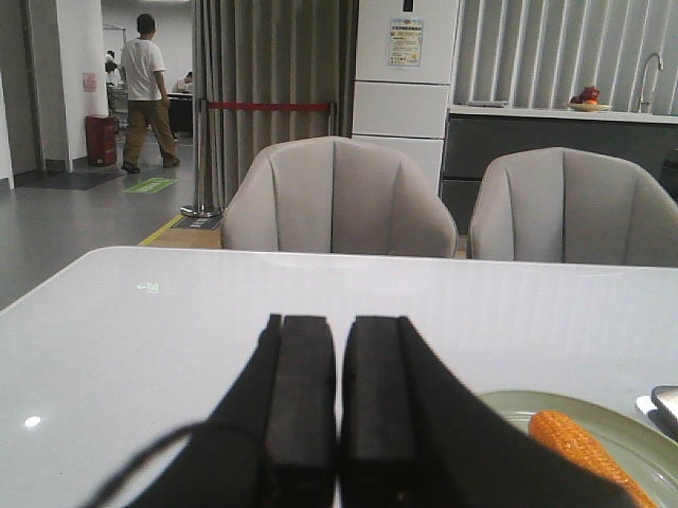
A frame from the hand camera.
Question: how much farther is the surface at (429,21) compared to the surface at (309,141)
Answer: 180 cm

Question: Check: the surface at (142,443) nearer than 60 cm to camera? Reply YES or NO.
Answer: YES

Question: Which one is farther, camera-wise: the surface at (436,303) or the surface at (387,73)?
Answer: The surface at (387,73)

